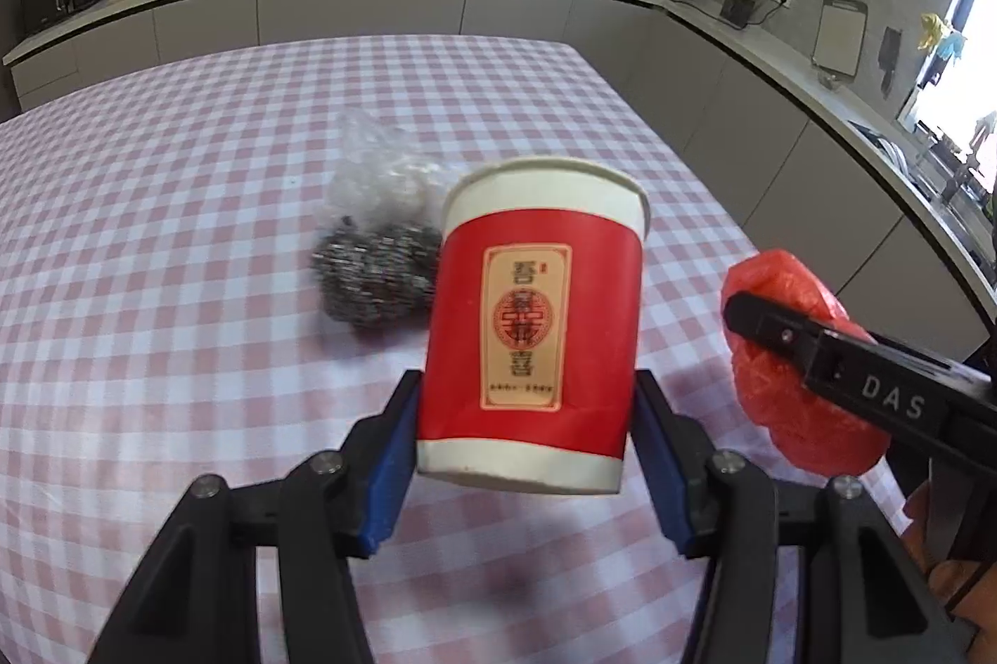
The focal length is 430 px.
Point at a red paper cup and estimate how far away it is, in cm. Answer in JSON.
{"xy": [535, 318], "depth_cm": 9.7}
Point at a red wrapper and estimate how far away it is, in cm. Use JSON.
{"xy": [827, 442], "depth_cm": 11.2}
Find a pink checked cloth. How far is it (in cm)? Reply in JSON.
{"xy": [531, 584], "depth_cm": 13.8}
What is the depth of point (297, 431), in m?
0.16
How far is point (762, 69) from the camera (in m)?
1.16
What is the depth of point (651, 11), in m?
1.55
